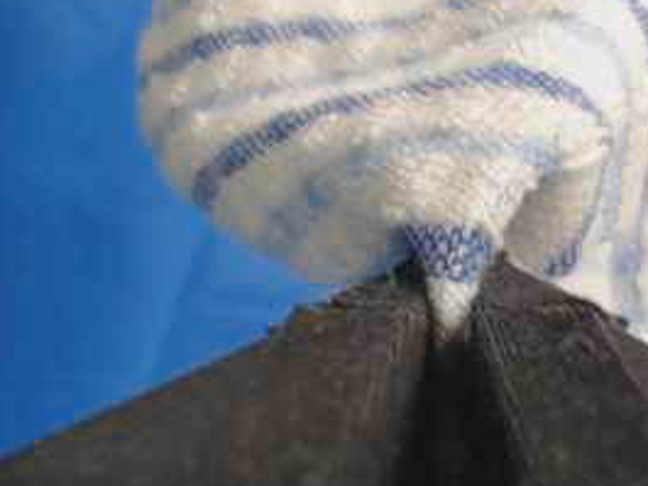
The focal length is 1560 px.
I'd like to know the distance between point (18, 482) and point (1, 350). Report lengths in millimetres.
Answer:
486 mm
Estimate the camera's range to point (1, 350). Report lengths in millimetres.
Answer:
573 mm
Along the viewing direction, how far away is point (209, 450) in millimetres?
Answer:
102 mm
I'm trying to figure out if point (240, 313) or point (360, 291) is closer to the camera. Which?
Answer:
point (360, 291)
